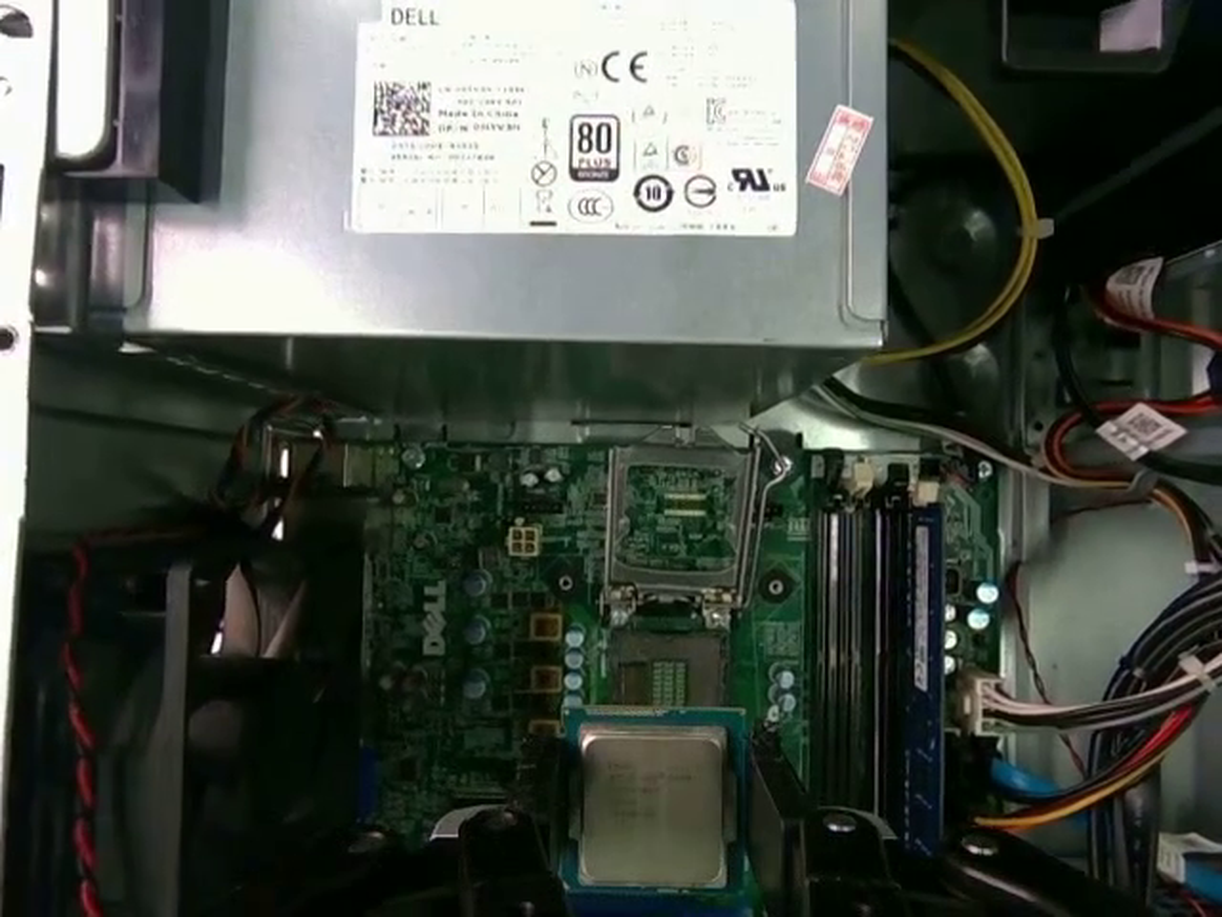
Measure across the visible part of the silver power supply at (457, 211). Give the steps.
Real size ≈ 12.7 cm
Opposite edges: (157, 211), (884, 211)
Size in pixels = 884 − 157 = 727 px
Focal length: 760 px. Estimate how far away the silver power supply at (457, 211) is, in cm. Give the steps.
Depth = focal length × real size ÷ size in pixels = 760 × 12.7 ÷ 727 = 13.3 cm
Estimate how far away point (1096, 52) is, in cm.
13.7
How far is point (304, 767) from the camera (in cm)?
18.2
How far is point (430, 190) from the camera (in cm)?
13.1
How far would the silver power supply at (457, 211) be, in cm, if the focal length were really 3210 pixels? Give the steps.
Depth = focal length × real size ÷ size in pixels = 3210 × 12.7 ÷ 727 = 56.1 cm
